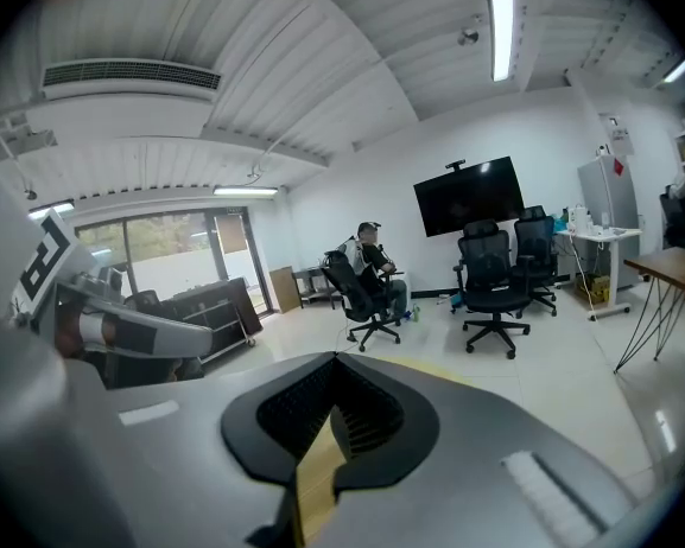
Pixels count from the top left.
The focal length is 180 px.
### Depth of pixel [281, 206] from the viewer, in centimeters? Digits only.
404.1

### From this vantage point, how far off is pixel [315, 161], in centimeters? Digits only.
295.1

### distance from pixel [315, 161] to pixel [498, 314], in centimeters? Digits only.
347.4

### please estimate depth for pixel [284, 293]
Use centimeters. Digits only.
402.1

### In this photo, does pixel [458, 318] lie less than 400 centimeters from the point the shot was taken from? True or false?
True.

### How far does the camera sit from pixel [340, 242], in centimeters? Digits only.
347.6

